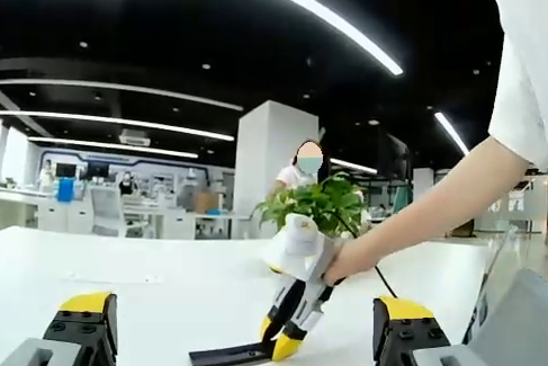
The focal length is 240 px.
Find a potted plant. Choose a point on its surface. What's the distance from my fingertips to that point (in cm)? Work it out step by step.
Where the fingertips would meet: at (244, 271), depth ≈ 12.4 cm
Potted plant: at (317, 206), depth ≈ 68.5 cm
Ahead = object depth - fingertip depth = 68.5 - 12.4 = 56.1 cm
Right of the fingertips ≈ 20.6 cm
Down from the fingertips ≈ 2.9 cm
Distance = √(ahead² + right² + down²) = √(56.1² + 20.6² + 2.9²) = 59.8 cm
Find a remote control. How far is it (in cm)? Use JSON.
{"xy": [227, 356], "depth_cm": 25.9}
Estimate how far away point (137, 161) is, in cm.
453.0
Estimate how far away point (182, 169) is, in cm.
470.9
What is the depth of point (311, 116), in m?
3.563
